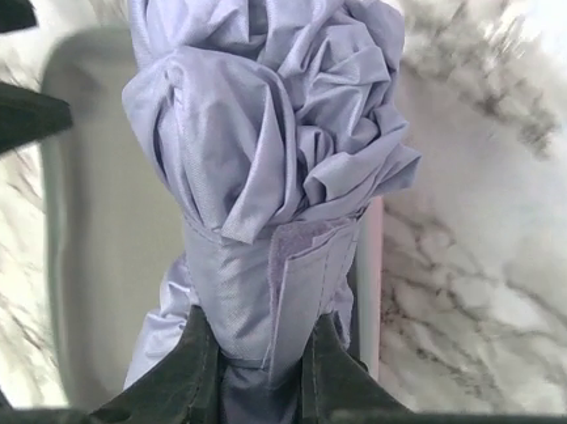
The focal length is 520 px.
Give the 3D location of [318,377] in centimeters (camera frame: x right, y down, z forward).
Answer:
(0.6, 3.0, 9.1)

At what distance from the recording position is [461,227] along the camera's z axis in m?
0.191

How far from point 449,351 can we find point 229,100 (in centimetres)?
15.1

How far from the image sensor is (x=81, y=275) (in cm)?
29.2

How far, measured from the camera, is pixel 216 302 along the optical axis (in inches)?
4.11

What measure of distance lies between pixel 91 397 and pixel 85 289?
6.7cm

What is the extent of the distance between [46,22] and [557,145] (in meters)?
0.256

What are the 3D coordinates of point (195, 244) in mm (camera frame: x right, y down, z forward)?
(-17, 6, 103)

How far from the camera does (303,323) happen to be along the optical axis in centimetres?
10.6

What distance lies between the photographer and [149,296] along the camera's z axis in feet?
0.886

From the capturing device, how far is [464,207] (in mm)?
189

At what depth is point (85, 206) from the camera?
0.922 feet

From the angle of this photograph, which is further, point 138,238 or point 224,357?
point 138,238

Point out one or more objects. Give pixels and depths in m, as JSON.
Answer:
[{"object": "umbrella", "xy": [265, 128], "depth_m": 0.094}]

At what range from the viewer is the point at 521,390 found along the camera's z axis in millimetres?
189

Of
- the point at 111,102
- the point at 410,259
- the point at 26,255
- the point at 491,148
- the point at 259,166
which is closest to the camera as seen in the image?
the point at 259,166

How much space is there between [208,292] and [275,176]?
0.028 meters
